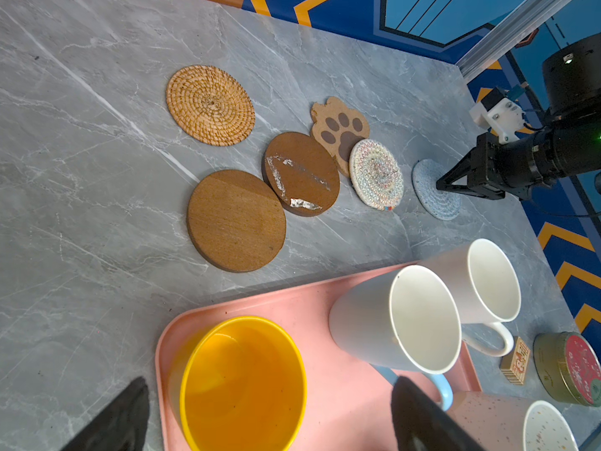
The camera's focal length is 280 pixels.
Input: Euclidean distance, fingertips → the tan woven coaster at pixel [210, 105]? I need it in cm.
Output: 32
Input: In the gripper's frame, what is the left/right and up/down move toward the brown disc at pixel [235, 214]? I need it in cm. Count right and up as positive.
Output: -4, -3
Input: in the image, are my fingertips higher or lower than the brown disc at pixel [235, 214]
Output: lower
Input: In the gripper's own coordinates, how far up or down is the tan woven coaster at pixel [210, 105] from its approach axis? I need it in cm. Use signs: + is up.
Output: 6
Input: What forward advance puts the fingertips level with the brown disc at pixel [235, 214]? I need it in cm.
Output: 22
